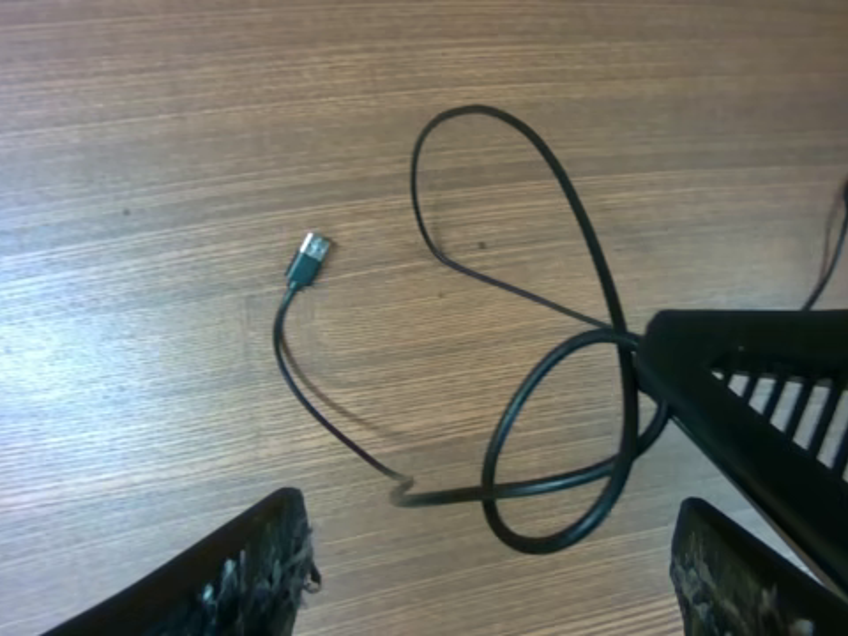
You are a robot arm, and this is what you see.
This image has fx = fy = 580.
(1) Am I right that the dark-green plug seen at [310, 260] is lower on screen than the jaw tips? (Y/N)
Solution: N.
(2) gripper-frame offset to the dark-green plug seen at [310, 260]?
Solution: Left by 10.9 centimeters; down by 4.3 centimeters; forward by 24.2 centimeters.
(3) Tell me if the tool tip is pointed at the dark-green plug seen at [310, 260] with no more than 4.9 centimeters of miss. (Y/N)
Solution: N.
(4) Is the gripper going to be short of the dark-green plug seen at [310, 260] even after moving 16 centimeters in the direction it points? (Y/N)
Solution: Y.
